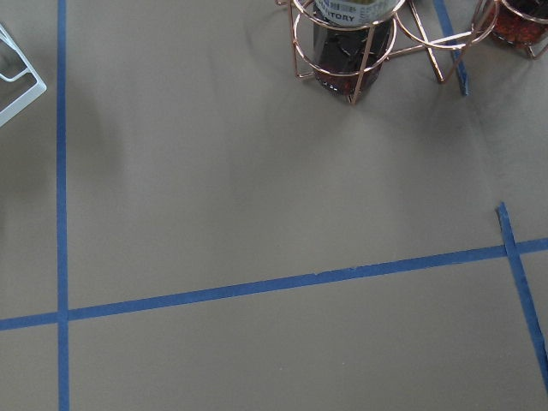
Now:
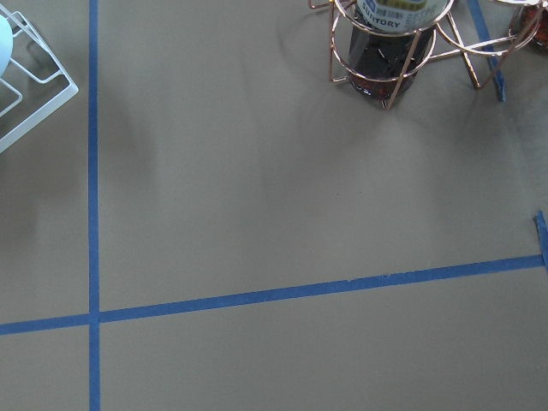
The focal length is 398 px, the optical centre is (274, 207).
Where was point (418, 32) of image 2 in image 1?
[372, 25]
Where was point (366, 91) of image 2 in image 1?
[331, 86]
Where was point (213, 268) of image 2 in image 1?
[182, 264]
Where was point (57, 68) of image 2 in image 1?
[25, 67]
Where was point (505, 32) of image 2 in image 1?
[468, 27]
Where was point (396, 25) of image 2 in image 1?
[351, 19]
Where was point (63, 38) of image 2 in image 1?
[32, 36]
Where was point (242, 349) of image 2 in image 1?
[211, 344]
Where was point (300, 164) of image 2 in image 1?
[268, 160]
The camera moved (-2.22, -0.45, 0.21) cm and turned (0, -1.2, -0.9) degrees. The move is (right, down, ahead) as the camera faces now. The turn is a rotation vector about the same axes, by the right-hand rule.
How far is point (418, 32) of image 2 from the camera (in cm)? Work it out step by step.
Same point in image 1: (372, 25)
Lens distortion: small
With the camera's turn undone = (372, 25) rotated by (0, 1.2, 0.9) degrees = (384, 26)
Parallax in x = 384 - 418 = -34 px
Pixels from centre = 384 - 274 = 110 px
Depth = (focal length · move right - pixels from centre · move ahead) / parallax = (398 · (-2.22) - 110 · 0.21) / (-34) = (-883.56 - 23.1) / (-34) = -906.66 / (-34) = 26.7 cm
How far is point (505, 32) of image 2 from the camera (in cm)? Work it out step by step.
Same point in image 1: (468, 27)
Lens distortion: small
With the camera's turn undone = (468, 27) rotated by (0, 1.2, 0.9) degrees = (481, 28)
Parallax in x = 481 - 505 = -24 px
Pixels from centre = 481 - 274 = 207 px
Depth = (focal length · move right - pixels from centre · move ahead) / parallax = (398 · (-2.22) - 207 · 0.21) / (-24) = (-883.56 - 43.47) / (-24) = -927.03 / (-24) = 38.6 cm
